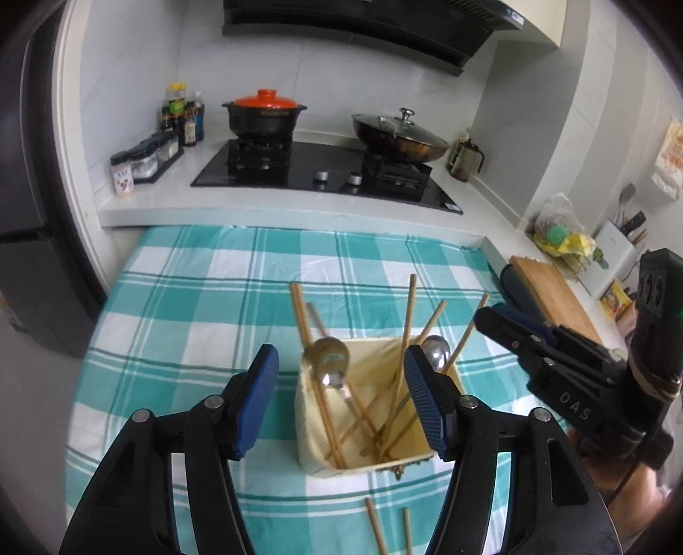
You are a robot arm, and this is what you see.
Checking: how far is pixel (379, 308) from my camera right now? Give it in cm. 45.6 cm.
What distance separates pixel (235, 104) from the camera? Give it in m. 0.549 m.
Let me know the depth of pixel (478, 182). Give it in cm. 92.3 cm.
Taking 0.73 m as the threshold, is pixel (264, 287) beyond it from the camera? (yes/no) No.
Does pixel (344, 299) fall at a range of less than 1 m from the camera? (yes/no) Yes.
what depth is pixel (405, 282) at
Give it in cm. 51.8 cm.
